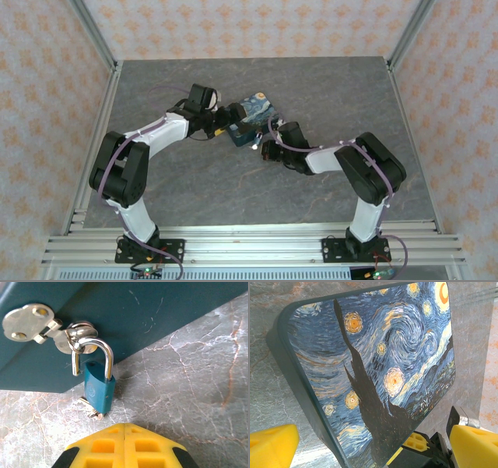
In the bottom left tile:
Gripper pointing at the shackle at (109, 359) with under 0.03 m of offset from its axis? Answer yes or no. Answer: no
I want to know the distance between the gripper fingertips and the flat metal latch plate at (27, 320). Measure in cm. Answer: 7.6 cm
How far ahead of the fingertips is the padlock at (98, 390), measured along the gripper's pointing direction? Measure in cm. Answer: 0.6 cm
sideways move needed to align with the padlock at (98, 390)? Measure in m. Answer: 0.016 m left
